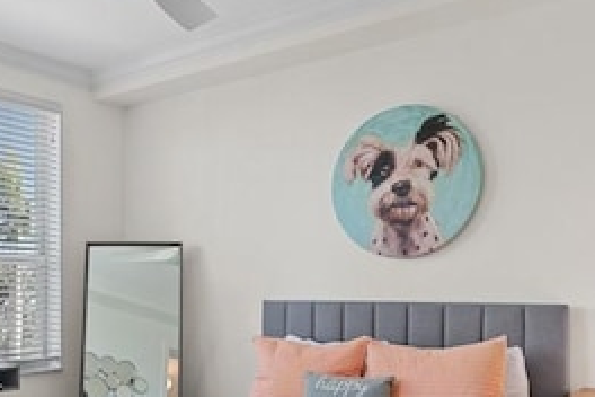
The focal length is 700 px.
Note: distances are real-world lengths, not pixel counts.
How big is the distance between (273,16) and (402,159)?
105cm

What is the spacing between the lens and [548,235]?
3.53 meters

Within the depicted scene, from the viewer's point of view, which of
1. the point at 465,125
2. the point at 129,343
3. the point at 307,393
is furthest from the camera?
the point at 129,343

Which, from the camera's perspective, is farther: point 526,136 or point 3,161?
point 3,161

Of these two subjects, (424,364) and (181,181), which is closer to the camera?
(424,364)

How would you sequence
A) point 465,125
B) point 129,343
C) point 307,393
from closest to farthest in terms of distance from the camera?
1. point 307,393
2. point 465,125
3. point 129,343

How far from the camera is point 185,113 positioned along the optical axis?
4.83m

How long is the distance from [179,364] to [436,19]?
251 centimetres

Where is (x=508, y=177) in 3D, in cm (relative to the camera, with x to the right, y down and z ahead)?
(101, -9, 365)

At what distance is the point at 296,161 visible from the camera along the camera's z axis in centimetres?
430

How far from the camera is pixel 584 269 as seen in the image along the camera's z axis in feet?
11.3

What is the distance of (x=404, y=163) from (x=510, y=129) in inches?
21.2

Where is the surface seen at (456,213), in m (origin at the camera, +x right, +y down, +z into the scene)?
(0.79, 0.09, 3.72)

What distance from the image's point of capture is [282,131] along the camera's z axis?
14.3 feet

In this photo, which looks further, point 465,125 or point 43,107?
point 43,107

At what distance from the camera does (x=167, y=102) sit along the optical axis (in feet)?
16.2

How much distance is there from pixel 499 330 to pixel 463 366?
464 mm

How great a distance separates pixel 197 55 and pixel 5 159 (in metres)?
1.38

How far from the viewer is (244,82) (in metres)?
4.58

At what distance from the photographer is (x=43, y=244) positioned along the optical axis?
14.8 ft

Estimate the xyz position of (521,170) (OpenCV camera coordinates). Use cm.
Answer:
(107, -12, 363)

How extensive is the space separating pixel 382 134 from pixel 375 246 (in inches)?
24.2

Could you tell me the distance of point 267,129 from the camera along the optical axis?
4440 millimetres
